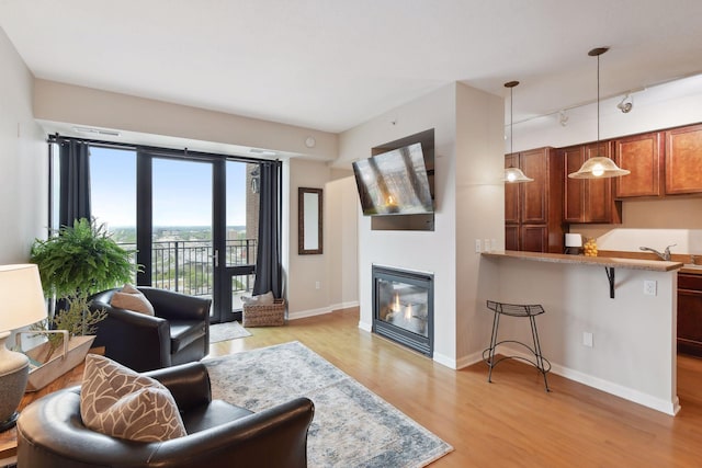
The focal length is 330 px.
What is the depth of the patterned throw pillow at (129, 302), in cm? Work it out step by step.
Edges: (110, 300), (154, 310)
Actual span ≈ 40.4 cm
Apparent span = √((154 − 110)² + (310 − 300)²) = 45 px
Depth = focal length × actual span / apparent span = 330 × 40.4 / 45 = 296.3 cm
